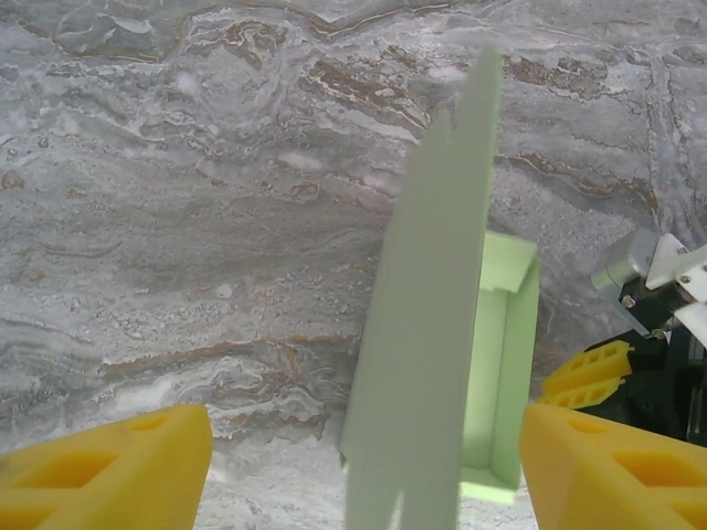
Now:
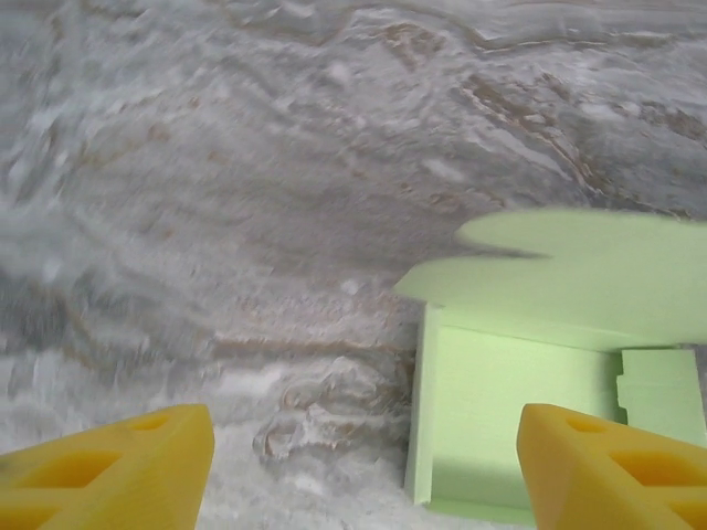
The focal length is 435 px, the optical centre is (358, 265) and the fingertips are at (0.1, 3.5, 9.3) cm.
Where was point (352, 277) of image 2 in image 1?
[226, 281]
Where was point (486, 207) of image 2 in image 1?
[346, 188]
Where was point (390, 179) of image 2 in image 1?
[250, 180]
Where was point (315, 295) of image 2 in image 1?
[192, 305]
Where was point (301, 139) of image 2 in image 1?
[157, 159]
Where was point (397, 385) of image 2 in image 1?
[282, 371]
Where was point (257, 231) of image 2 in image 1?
[128, 256]
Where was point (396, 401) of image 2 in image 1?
[282, 385]
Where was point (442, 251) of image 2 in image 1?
[308, 238]
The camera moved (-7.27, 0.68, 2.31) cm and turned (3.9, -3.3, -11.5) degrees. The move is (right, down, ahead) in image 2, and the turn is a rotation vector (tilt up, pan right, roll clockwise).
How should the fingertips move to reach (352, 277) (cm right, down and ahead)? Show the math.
Match in image 1: (226, 281)
Lens distortion: small
With the camera's turn undone = (226, 281) rotated by (-3.9, 3.3, 11.5) degrees = (249, 286)
Disparity in x = 249 − 352 = -103 px
Pixels from centre = 249 − 358 = -109 px
Depth = (focal length × move right − pixels from centre × move ahead) / disparity = (435 × (-7.27) − (-109) × 2.31) / (-103) = (-3162.45 − (-251.79)) / (-103) = -2910.66 / (-103) = 28.3 cm
Right of the camera = (x − centre x) × depth / focal length = (352 − 358) × 28.3 / 435 = -0.4 cm
Down from the camera = (y − centre y) × depth / focal length = (277 − 265) × 28.3 / 435 = 0.8 cm
From the fingertips = (right, down, depth) − fingertips = (-0.4, 0.8, 28.3) − (0.1, 3.5, 9.3) = (-0.5, -2.7, 19.0) cm
Between the fingers? no
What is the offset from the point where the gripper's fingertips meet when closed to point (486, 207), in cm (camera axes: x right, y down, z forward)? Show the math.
Match in image 1: (346, 188)
Lens distortion: small
With the camera's turn undone = (346, 188) rotated by (-3.9, 3.3, 11.5) degrees = (383, 220)
Disparity in x = 383 − 486 = -103 px
Pixels from centre = 383 − 358 = 25 px
Depth = (focal length × move right − pixels from centre × move ahead) / disparity = (435 × (-7.27) − 25 × 2.31) / (-103) = (-3162.45 − 57.75) / (-103) = -3220.2 / (-103) = 31.3 cm
Right of the camera = (x − centre x) × depth / focal length = (486 − 358) × 31.3 / 435 = 9.2 cm
Down from the camera = (y − centre y) × depth / focal length = (207 − 265) × 31.3 / 435 = -4.2 cm
From the fingertips = (right, down, depth) − fingertips = (9.2, -4.2, 31.3) − (0.1, 3.5, 9.3) = (9.1, -7.7, 22.0) cm
Between the fingers? no
